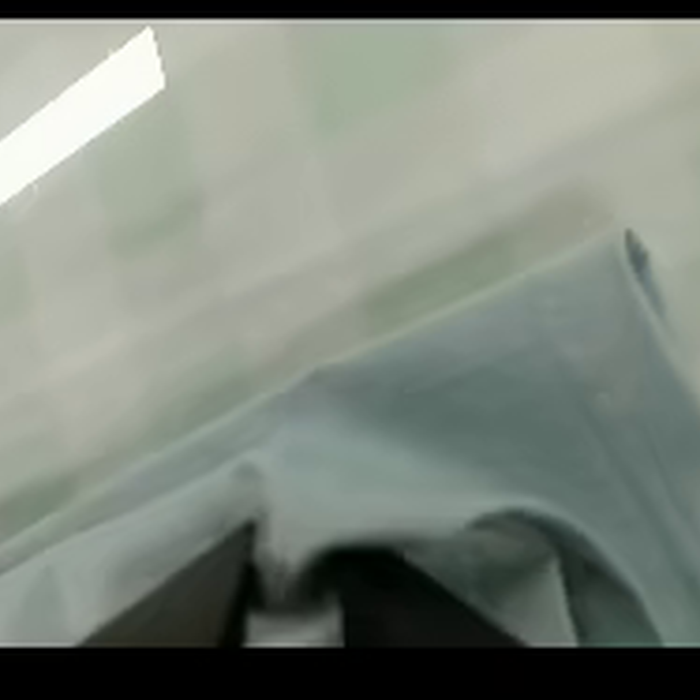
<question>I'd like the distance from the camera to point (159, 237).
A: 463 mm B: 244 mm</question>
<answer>B</answer>
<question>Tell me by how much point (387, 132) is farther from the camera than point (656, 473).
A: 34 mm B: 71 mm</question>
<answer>A</answer>
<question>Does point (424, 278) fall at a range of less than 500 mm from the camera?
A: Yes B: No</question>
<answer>A</answer>
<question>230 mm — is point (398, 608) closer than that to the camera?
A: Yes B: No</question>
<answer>A</answer>
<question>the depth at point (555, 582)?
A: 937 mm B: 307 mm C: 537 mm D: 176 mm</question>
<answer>D</answer>
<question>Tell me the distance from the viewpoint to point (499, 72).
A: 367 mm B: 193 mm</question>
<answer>B</answer>
